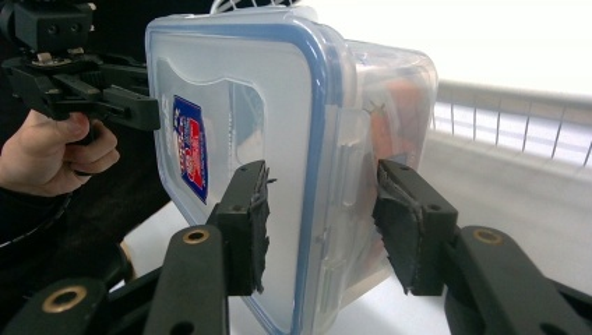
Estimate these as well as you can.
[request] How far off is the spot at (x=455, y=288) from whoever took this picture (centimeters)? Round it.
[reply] 7 cm
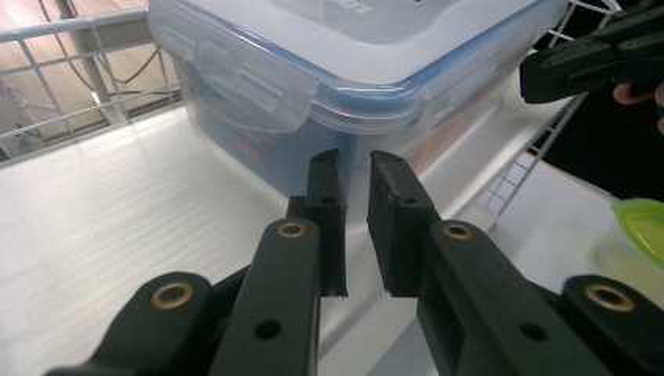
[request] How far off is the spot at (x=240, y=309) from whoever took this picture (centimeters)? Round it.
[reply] 6 cm
